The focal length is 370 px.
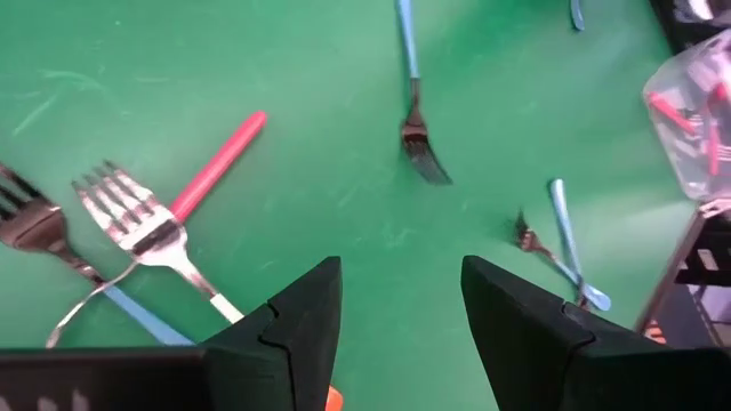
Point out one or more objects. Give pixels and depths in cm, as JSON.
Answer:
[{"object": "red-handled fork", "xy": [223, 160], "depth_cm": 21.0}]

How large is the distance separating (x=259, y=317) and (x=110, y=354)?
0.03 meters

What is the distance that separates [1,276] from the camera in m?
0.17

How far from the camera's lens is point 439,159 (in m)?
0.30

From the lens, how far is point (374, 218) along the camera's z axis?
0.27m

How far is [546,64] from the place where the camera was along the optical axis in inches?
15.09

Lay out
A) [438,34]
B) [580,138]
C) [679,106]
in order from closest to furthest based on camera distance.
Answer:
[438,34] → [580,138] → [679,106]

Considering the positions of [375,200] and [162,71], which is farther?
[375,200]

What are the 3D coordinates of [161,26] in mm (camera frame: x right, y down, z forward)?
(-121, -106, 213)

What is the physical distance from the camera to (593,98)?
41.8 centimetres

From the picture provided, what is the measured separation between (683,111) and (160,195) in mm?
590

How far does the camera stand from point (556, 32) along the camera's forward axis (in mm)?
398

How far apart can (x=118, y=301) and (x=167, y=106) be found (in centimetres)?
10.9

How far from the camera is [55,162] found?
18.2cm

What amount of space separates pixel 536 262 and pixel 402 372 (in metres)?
0.17

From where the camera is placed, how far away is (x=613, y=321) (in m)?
0.39

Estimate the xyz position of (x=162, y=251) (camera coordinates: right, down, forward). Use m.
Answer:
(-0.107, 0.022, 0.191)

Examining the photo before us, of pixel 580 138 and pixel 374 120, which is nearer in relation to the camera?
pixel 374 120
